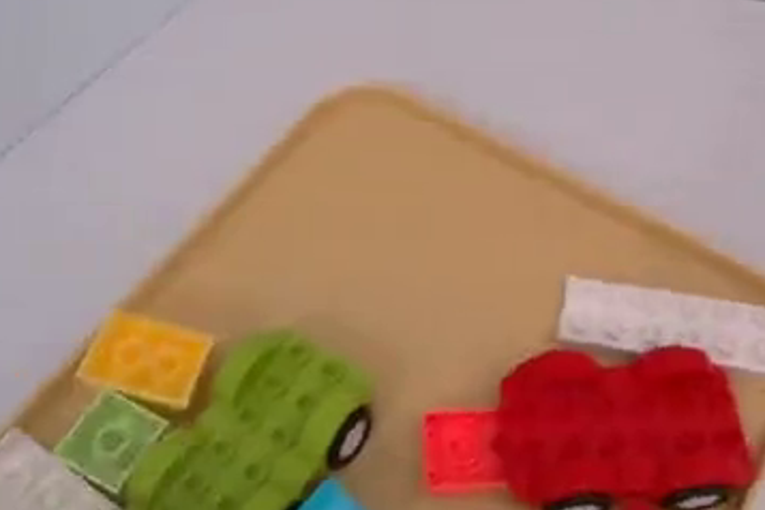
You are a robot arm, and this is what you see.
**Question:** Does hugging the left side of the frame give more or less clearance from the white block at (669, 326) than hugging the right side?
**Answer:** more

**Question:** Imagine wiping the image blank with a sideways stroke beginning at the left border. Does the white block at (669, 326) vanish ahead of the centre point?
**Answer:** no

**Question:** Should a gripper that must stay clear of the green car at (253, 451) avoid moving left from the red car at (622, 433), as seen by the camera?
**Answer:** yes

**Question:** If you sort the yellow block at (146, 356) and the red car at (622, 433) by x ascending, which is at index 0, the red car at (622, 433) or the yellow block at (146, 356)?
**Answer:** the yellow block

